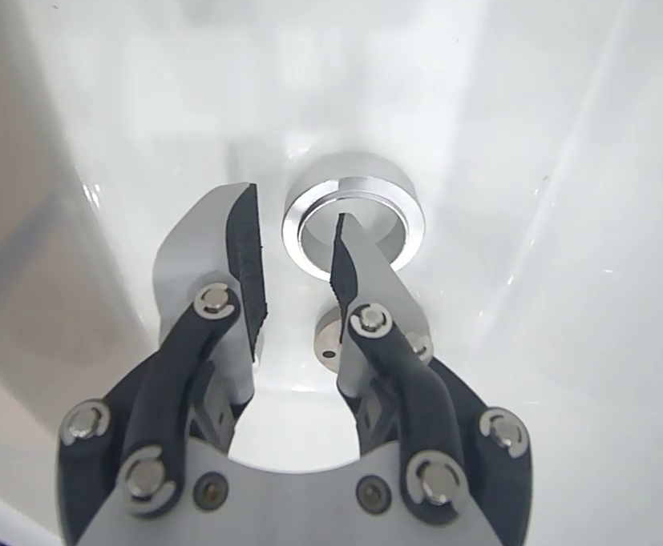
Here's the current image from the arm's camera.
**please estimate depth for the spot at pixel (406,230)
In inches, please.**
5.3 inches.

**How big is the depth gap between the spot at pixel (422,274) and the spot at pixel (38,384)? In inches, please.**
1.7 inches.

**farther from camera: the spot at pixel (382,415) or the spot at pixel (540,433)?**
The spot at pixel (540,433).

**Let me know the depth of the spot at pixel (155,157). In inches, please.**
4.9 inches.

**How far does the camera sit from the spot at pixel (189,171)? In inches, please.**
5.1 inches.

